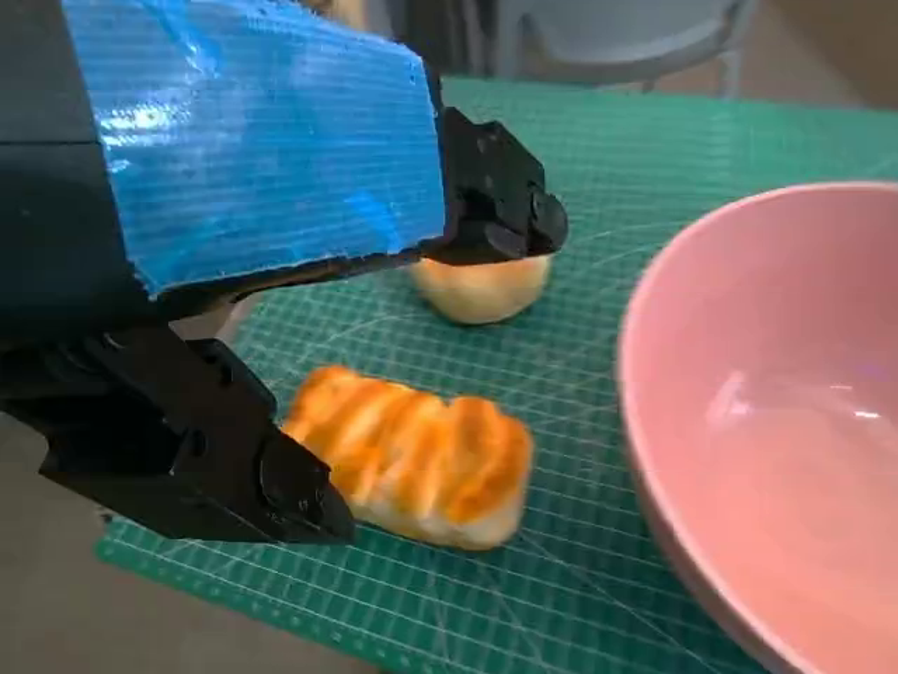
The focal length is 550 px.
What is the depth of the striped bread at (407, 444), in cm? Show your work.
Actual size ≈ 6.0 cm
Edges: (388, 531), (419, 391)
Apparent size = √((419 − 388)² + (531 − 391)²) = 143 px
Distance from the camera = focal length × actual size ÷ apparent size = 550 × 6.0 ÷ 143 = 23.1 cm
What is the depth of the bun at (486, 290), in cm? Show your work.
Actual size ≈ 6.8 cm
Edges: (419, 293), (544, 288)
Apparent size = √((544 − 419)² + (293 − 288)²) = 125 px
Distance from the camera = focal length × actual size ÷ apparent size = 550 × 6.8 ÷ 125 = 29.9 cm
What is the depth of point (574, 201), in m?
0.362
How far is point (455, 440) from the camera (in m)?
0.223
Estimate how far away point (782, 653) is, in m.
0.123
